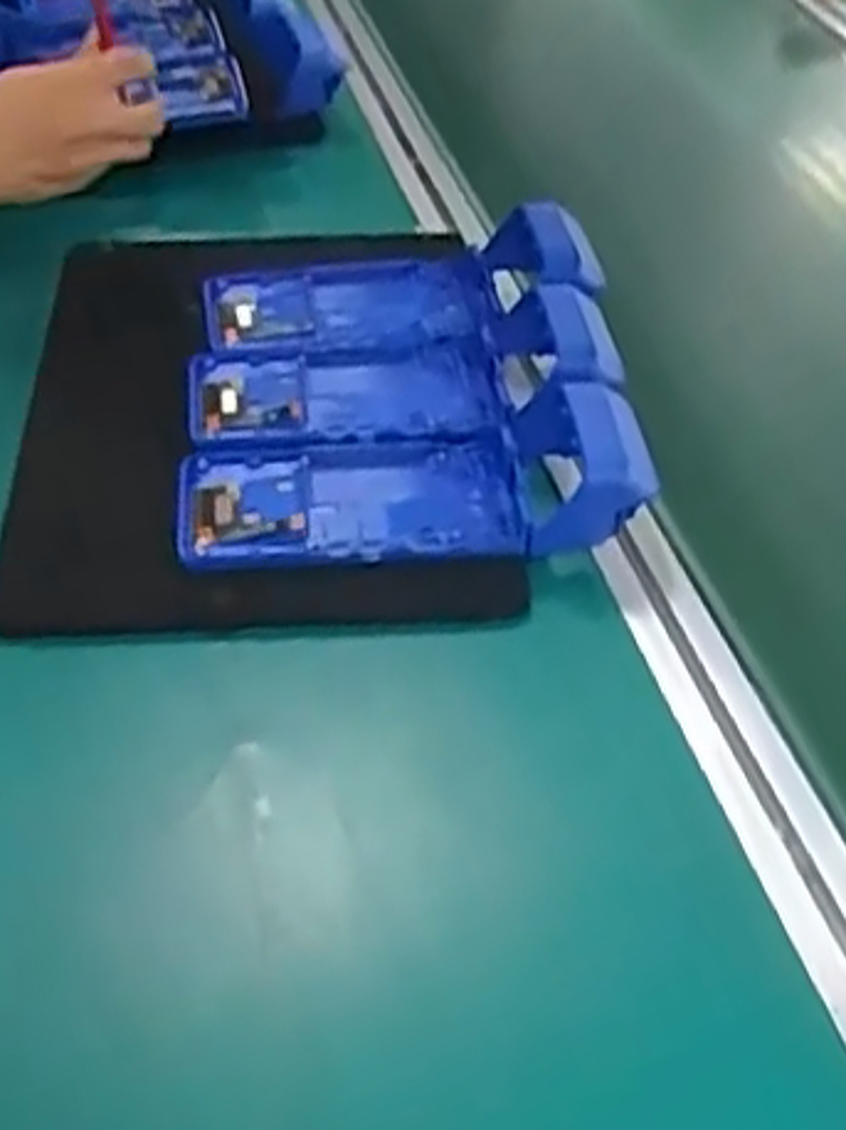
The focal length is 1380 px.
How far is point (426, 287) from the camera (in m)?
0.779
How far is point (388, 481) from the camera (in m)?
0.648
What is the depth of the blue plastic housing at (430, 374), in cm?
74.1
